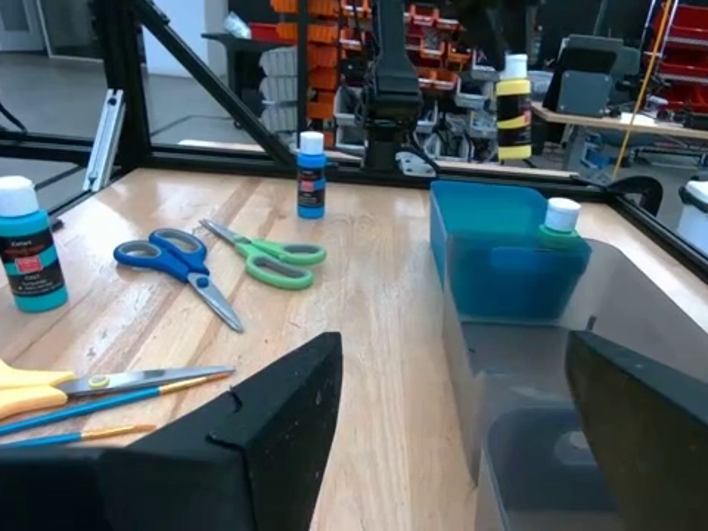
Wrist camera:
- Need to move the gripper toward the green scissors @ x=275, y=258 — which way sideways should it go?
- Left.
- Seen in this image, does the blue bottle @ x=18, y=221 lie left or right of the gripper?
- Left.
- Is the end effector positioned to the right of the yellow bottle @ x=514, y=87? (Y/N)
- N.
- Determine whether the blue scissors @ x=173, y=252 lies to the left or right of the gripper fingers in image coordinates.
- Left.
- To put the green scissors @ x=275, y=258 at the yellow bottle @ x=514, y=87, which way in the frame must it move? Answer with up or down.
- Up.
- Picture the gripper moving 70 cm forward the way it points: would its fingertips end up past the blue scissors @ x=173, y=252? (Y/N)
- Y.
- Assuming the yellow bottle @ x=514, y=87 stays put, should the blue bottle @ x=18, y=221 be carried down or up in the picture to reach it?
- Up.
